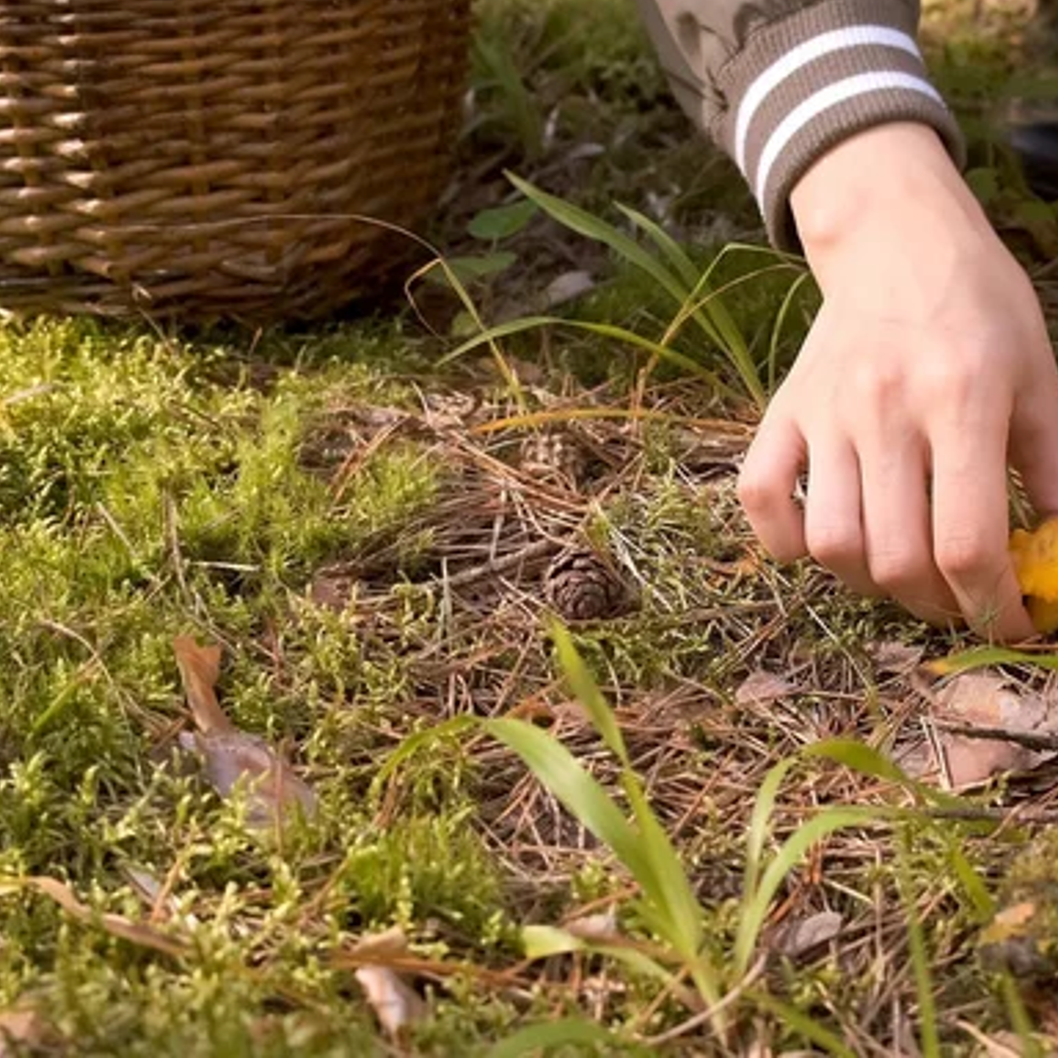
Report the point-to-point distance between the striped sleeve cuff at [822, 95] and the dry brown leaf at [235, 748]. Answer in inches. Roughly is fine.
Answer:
11
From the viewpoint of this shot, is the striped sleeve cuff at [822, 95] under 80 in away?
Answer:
Yes.
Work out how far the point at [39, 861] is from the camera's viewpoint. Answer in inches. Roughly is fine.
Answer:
27
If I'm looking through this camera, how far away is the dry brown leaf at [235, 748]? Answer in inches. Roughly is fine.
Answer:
28
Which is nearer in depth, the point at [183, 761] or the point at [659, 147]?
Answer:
point at [183, 761]
